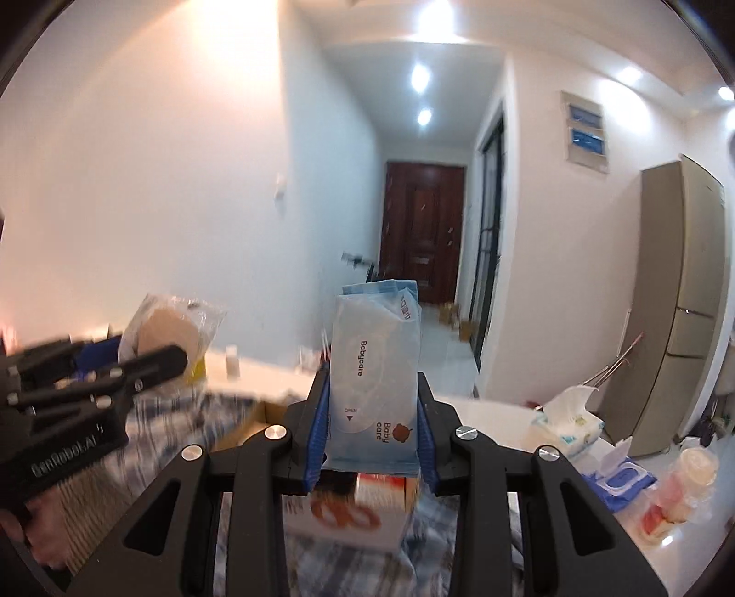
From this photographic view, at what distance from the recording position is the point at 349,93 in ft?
6.61

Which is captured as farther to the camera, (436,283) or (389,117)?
(436,283)

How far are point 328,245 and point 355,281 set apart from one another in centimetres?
93.0

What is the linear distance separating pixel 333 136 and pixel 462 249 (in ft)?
8.54

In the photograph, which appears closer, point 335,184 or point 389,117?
point 335,184

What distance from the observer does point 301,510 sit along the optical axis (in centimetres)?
22.2

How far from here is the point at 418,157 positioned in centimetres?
372.7

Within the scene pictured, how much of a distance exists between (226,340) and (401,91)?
8.253ft

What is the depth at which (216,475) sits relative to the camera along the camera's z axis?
0.06 m

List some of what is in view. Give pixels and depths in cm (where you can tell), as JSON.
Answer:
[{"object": "open wipes pack", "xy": [619, 481]}, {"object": "tissue pack", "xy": [567, 422], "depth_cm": 34.8}]

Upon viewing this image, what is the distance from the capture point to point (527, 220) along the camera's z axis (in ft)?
4.32

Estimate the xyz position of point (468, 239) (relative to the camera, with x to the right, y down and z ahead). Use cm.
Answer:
(135.9, -90.3, 352.5)

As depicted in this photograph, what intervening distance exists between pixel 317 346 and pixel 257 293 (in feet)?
3.15

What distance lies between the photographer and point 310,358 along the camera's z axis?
6.067ft

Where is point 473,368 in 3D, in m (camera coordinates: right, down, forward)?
(0.961, 0.548, 2.362)

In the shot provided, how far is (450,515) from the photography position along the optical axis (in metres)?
0.27

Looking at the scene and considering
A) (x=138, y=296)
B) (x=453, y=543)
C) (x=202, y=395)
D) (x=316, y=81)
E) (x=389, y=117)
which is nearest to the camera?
(x=453, y=543)

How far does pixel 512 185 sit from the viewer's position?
1.40m
